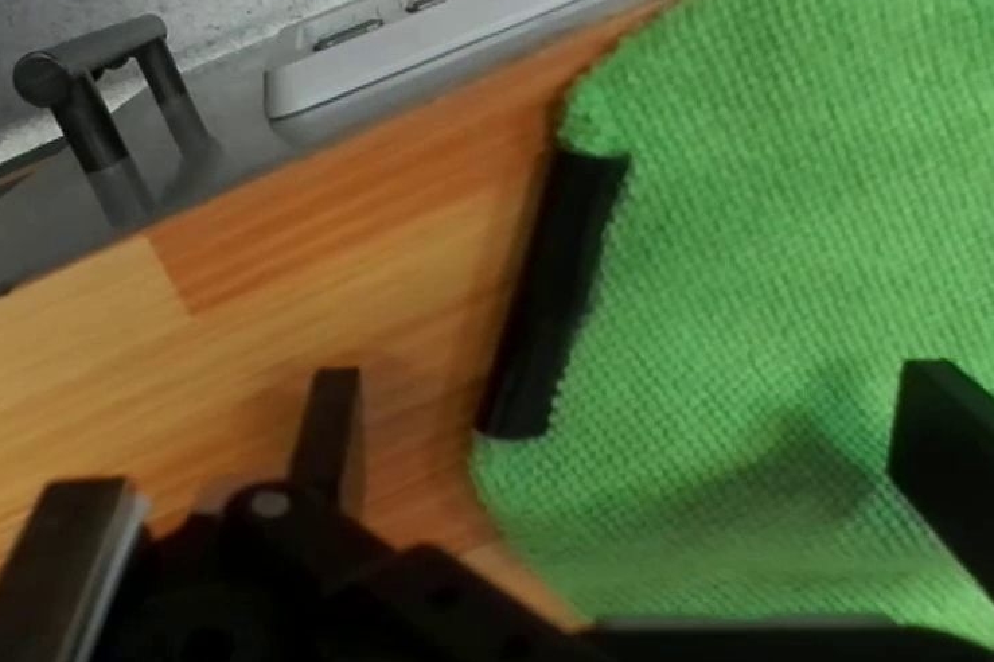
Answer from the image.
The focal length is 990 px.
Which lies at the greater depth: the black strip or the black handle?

The black handle

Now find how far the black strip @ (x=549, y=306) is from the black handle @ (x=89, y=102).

20.7cm

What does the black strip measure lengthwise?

5.2cm

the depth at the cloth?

16.3cm

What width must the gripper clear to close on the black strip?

1.3cm

